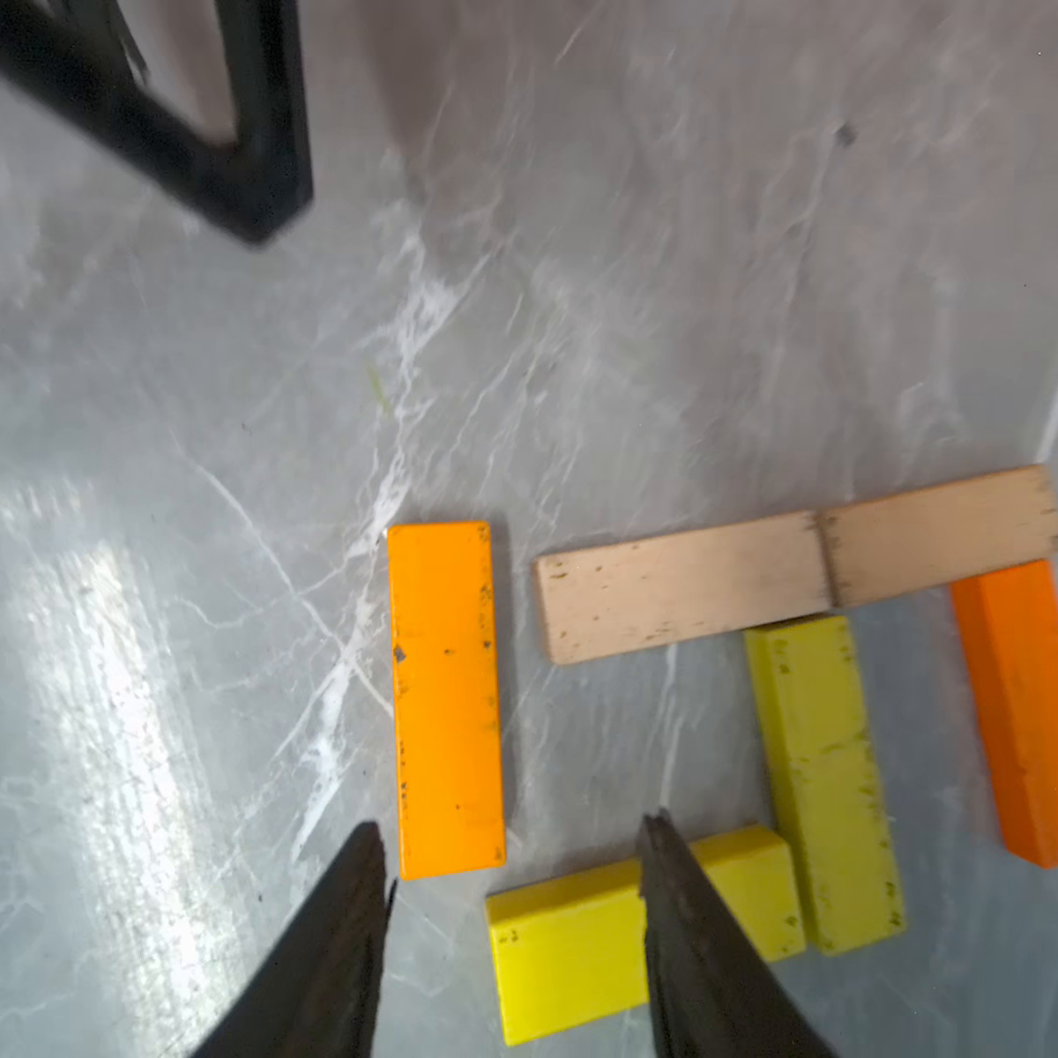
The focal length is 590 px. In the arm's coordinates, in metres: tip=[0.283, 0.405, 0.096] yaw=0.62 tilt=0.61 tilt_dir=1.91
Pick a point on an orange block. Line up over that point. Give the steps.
Orange block: pixel (448, 698)
Where the gripper would land: (471, 746)
Error right in the image ≈ -0.007 m
Error up in the image ≈ 0.012 m
Image right, in the arm's axes = (cos(yaw), sin(yaw)) = (cos(0.62), sin(0.62)) = (0.814, 0.581)
Image up, in the arm's axes = (-sin(yaw), cos(yaw)) = (-0.581, 0.814)
Move = error right × image right + error up × image up = -0.007 × (0.814, 0.581) + 0.012 × (-0.581, 0.814) = (-0.013, 0.006) m
Target = tip + move = (0.283, 0.405) + (-0.013, 0.006) = (0.270, 0.411) m
Distance to move = √((-0.013)² + 0.006²) = 0.014 m
Already lined up (within 0.02 m)? 0.014 < 0.02, so yes
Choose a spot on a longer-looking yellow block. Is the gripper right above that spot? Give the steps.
Longer-looking yellow block: pixel (823, 778)
Where the gripper would land: (471, 746)
Error right in the image ≈ 0.106 m
Error up in the image ≈ -0.012 m
Image right, in the arm's axes = (cos(yaw), sin(yaw)) = (cos(0.62), sin(0.62)) = (0.814, 0.581)
Image up, in the arm's axes = (-sin(yaw), cos(yaw)) = (-0.581, 0.814)
Move = error right × image right + error up × image up = 0.106 × (0.814, 0.581) + (-0.012) × (-0.581, 0.814) = (0.093, 0.052) m
Target = tip + move = (0.283, 0.405) + (0.093, 0.052) = (0.376, 0.457) m
Distance to move = √(0.093² + 0.052²) = 0.107 m
Lined up (within 0.02 m)? 0.107 ≥ 0.02, so no
